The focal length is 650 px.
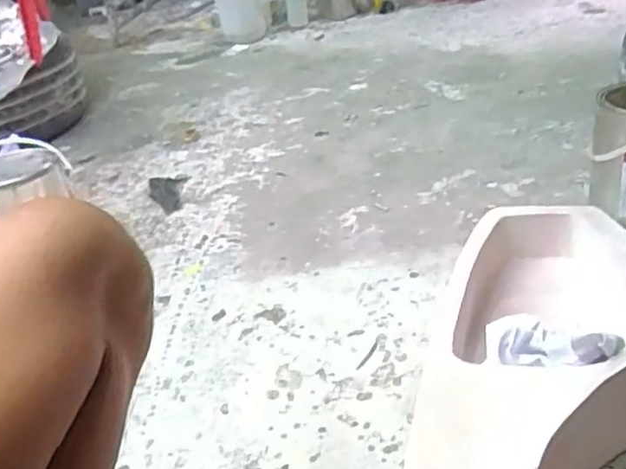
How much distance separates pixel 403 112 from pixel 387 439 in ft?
3.726

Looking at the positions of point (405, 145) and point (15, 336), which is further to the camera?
point (405, 145)

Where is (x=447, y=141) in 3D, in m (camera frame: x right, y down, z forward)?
(0.325, -0.226, 1.555)

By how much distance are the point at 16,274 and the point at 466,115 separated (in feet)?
4.825

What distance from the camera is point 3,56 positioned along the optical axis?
4.731 ft

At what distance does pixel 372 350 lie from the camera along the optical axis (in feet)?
2.988

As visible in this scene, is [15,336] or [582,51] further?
[582,51]

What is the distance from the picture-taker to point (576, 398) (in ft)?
2.005

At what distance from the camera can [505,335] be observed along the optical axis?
68.8 cm

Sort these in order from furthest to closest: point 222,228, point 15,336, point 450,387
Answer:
point 222,228 > point 450,387 > point 15,336

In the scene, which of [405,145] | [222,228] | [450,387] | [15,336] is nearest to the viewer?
[15,336]

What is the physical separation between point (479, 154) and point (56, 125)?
123.8 cm

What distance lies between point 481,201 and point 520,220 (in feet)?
1.176

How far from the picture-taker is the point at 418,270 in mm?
1067

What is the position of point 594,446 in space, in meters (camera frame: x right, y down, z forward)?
(0.286, 0.216, 0.644)

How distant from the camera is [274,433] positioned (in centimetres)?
80.6

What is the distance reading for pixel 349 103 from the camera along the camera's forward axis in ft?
5.939

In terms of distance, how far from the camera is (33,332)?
0.374 meters

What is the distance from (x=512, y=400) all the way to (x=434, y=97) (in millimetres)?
1339

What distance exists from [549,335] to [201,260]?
67.9 cm

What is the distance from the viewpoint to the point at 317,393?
85.6cm

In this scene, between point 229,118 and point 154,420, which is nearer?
point 154,420

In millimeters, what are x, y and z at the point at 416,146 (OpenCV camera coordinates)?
(251, -212, 1549)
